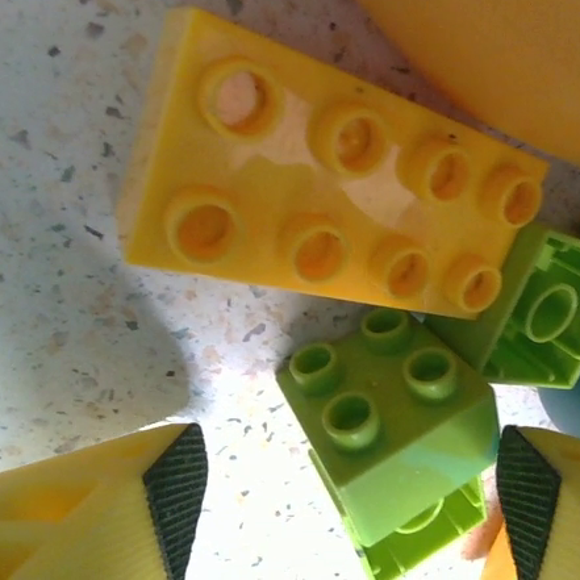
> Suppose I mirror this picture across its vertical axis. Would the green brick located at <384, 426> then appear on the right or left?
left
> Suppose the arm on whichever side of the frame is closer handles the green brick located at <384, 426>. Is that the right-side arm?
yes
